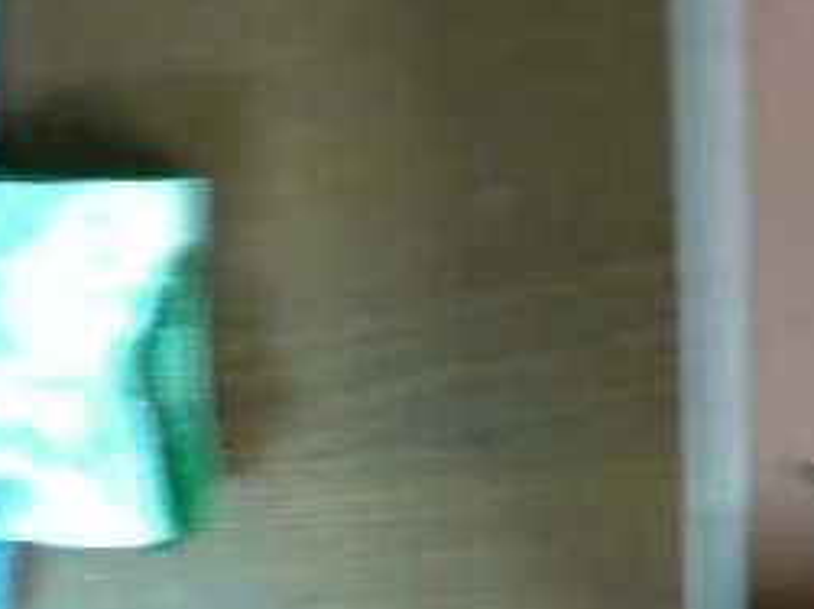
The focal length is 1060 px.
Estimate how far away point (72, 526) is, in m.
0.24
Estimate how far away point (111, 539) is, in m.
0.24
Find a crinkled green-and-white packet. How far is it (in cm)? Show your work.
Position in the image: (66, 280)
Edges: (68, 179), (68, 545)
Size in pixels = 545 − 179 = 366 px
Actual size ≈ 8.3 cm
Distance from the camera = focal length × actual size / size in pixels = 1060 × 8.3 / 366 = 24.0 cm
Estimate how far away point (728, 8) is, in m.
0.23
